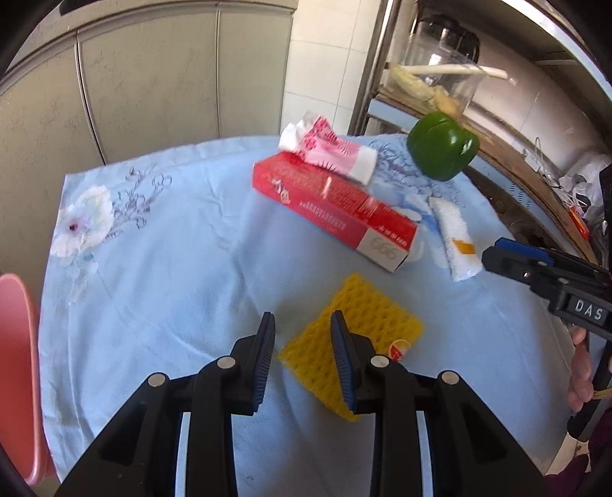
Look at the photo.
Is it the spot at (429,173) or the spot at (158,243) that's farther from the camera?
the spot at (429,173)
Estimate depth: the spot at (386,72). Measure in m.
0.366 metres
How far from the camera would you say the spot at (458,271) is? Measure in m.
0.170 metres
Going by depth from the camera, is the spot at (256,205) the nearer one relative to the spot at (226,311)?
no
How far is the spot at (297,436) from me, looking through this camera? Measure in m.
0.099 metres
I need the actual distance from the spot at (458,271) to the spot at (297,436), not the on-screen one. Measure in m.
0.174 metres
